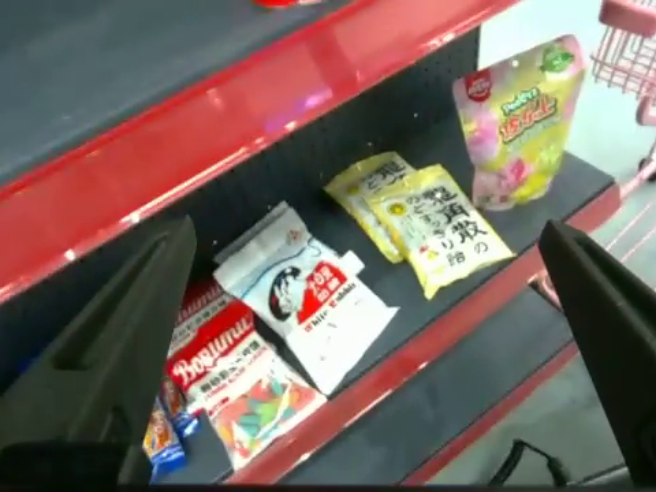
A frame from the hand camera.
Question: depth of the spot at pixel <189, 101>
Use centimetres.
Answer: 20 cm.

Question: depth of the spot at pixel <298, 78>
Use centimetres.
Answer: 22 cm.

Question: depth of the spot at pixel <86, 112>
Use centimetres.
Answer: 20 cm.

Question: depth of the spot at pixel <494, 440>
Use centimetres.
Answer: 96 cm.

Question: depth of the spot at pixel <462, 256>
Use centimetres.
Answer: 59 cm.

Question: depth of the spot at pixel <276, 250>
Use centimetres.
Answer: 61 cm.

